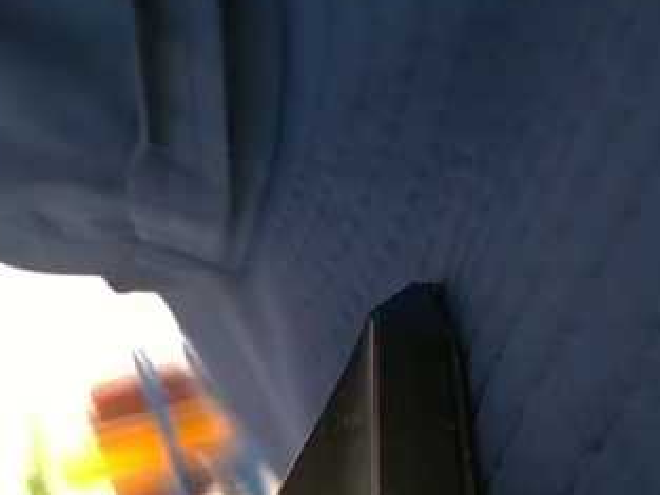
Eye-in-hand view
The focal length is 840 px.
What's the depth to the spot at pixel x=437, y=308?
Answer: 88 mm
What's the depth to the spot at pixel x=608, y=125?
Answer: 68 mm
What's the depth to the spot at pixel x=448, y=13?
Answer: 86 mm
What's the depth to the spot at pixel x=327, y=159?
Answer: 115 mm
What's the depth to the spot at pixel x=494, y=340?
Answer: 79 mm
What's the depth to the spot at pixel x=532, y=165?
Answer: 77 mm
